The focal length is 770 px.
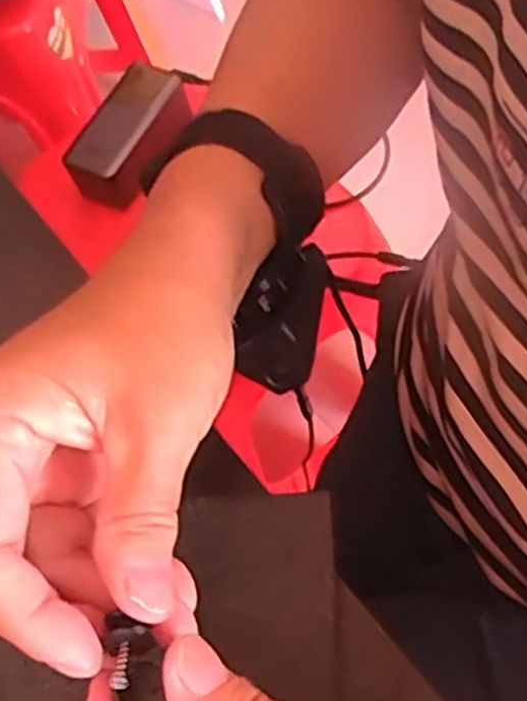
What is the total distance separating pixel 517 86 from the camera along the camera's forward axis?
10.16 inches

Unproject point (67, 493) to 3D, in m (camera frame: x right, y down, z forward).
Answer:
(-0.059, 0.044, 0.236)

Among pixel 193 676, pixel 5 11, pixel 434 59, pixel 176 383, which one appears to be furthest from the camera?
pixel 5 11

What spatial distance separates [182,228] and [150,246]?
0.011m

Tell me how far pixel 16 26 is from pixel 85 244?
28.2 cm

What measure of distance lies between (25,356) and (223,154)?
104mm

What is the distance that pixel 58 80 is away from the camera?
0.966 metres

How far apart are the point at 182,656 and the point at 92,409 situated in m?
0.071

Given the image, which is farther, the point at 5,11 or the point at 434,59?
the point at 5,11

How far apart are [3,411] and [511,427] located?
21.3 cm

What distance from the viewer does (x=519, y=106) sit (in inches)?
10.18

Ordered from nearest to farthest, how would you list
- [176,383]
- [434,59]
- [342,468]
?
[176,383] < [434,59] < [342,468]

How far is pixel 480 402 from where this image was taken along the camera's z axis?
1.101 ft

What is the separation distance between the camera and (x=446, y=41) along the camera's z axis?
291mm

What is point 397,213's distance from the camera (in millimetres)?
648

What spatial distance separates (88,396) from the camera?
214 millimetres

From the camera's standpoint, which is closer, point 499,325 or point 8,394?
point 8,394

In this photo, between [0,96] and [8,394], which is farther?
[0,96]

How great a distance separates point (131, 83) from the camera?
0.736m

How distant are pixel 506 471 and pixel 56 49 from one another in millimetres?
776

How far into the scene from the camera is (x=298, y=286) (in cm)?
31.8

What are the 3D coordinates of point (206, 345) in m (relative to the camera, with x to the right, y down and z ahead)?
(-0.016, -0.001, 0.230)

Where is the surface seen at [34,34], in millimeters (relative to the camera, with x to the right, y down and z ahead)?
(-241, -333, 877)
